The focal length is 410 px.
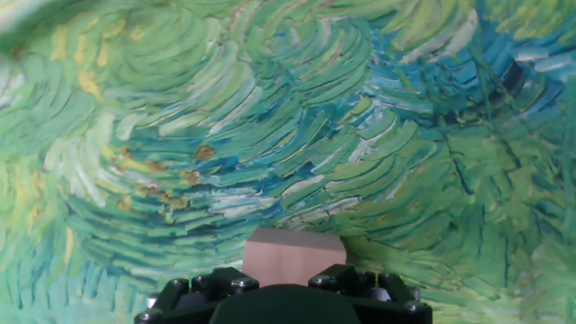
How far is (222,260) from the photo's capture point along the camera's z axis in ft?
0.942

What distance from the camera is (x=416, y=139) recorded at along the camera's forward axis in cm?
28.2

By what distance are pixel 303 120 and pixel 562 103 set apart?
176mm

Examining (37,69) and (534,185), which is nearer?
(534,185)

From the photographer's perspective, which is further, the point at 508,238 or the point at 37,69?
the point at 37,69

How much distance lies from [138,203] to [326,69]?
0.164 m

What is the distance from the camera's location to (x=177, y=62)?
0.292 metres

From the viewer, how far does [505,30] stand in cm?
28.0

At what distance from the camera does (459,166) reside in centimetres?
28.0

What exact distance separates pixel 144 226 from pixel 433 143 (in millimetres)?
211

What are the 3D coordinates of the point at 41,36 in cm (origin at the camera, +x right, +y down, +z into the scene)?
(-18.1, -8.9, 29.6)

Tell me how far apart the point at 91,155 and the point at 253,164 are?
0.386ft

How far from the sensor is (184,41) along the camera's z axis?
29.2 cm

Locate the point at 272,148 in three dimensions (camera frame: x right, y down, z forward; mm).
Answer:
(-13, -7, 287)

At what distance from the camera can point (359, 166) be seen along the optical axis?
0.284m

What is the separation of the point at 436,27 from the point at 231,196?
185 mm

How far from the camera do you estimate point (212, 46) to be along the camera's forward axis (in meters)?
0.291

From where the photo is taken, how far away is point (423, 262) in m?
0.280

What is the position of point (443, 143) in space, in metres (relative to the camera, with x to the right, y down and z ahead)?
(0.105, -0.010, 0.281)

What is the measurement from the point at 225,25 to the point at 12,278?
0.239 metres
